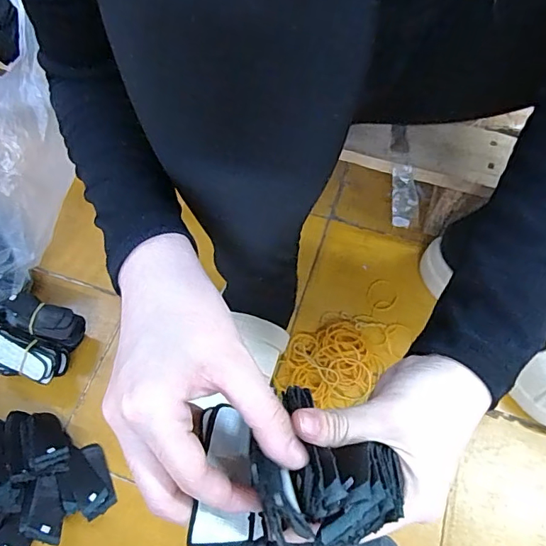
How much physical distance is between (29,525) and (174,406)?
334mm

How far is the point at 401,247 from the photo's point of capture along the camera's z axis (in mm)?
639

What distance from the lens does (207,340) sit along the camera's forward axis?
219mm

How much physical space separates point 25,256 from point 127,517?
1.015ft

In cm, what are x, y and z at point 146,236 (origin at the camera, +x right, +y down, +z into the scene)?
(-6.9, -1.8, 24.8)

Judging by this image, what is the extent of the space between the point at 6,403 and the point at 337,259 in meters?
0.430

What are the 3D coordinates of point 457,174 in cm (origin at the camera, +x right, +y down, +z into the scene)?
(20.0, -10.5, 57.6)

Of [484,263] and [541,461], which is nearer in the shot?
[484,263]

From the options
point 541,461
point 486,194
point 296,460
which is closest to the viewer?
point 296,460

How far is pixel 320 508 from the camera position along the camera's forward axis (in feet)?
0.694

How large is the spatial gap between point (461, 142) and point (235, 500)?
20.22 inches

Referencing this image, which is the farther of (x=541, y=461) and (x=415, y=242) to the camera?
(x=415, y=242)

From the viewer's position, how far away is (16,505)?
1.405 ft

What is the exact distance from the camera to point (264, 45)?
0.258 metres

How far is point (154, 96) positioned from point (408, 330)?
1.374 ft

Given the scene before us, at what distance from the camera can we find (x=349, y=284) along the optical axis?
1.984 feet

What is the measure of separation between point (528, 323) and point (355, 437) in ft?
0.385

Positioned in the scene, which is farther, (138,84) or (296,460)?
(138,84)

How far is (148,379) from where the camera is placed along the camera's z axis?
0.652 ft

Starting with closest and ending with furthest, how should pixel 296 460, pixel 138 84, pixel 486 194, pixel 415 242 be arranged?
pixel 296 460, pixel 138 84, pixel 486 194, pixel 415 242

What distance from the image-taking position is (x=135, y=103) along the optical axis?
27.1 cm

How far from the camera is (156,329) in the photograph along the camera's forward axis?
0.707 ft

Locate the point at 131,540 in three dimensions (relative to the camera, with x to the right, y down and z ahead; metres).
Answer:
(-0.140, 0.264, 0.430)
